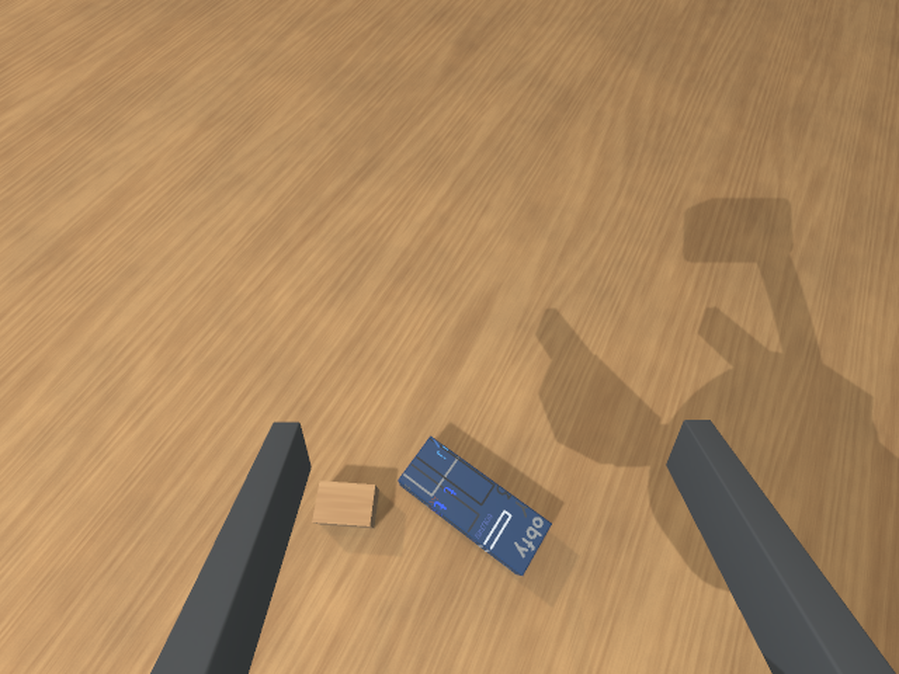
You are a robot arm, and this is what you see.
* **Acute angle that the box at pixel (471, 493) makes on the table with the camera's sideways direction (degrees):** 35
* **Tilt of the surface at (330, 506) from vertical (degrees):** 90
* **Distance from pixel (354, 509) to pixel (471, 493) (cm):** 6.2
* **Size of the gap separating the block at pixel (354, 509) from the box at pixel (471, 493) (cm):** 1.2
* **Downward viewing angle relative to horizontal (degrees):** 64
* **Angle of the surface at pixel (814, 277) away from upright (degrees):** 90
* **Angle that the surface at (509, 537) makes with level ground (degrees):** 0
